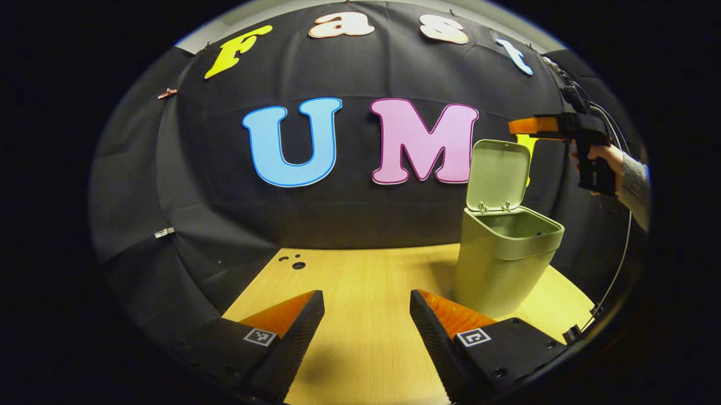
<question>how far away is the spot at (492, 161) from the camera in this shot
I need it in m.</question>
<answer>0.360 metres.</answer>
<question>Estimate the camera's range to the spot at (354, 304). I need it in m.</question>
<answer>0.442 metres.</answer>
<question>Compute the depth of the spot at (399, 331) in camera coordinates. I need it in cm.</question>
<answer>33.1 centimetres.</answer>
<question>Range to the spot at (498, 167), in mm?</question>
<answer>364 millimetres.</answer>
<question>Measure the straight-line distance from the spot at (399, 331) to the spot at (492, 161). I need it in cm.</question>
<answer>50.8 centimetres.</answer>
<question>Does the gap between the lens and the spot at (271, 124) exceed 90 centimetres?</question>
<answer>No.</answer>
